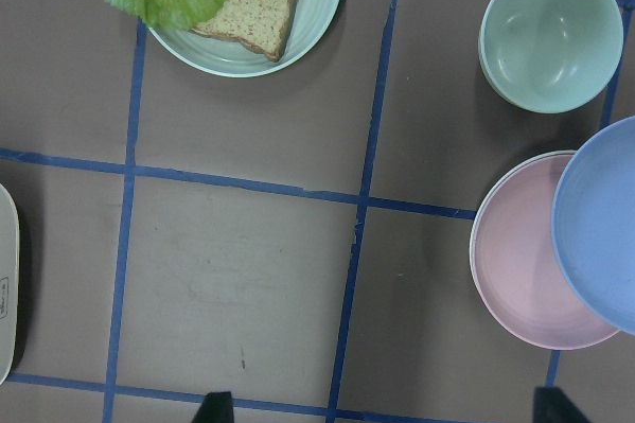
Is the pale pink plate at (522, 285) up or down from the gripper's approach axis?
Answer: down
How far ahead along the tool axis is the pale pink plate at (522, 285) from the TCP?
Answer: 37.2 cm
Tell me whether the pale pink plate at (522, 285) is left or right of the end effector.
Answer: right
